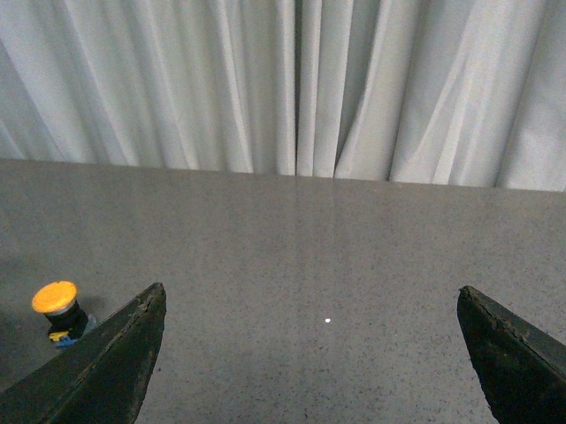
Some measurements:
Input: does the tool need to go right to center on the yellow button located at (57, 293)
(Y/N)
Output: N
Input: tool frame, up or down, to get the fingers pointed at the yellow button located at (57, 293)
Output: Go down.
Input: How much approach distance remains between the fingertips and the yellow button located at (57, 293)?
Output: Around 17.8 cm forward.
